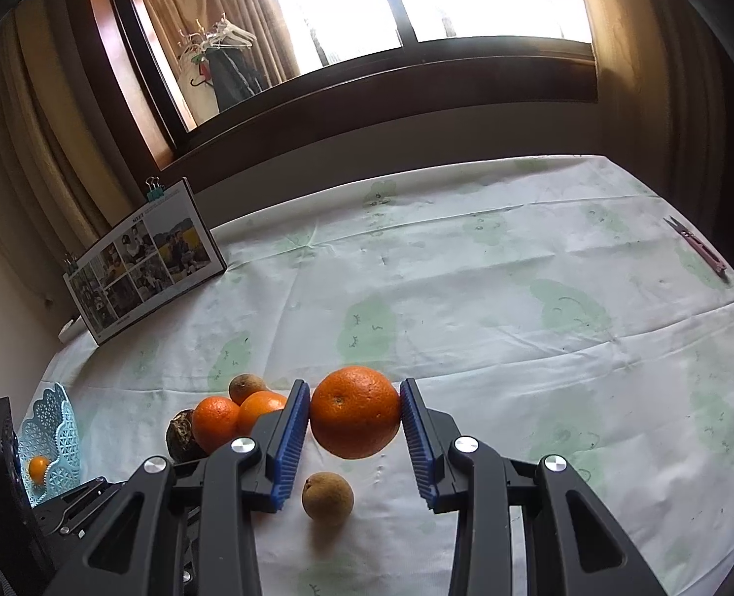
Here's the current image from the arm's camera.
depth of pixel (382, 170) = 0.646 m.
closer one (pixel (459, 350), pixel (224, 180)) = Pixel (459, 350).
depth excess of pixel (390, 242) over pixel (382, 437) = 0.196 m.
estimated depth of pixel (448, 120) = 0.563 m.
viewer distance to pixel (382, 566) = 0.103 m.
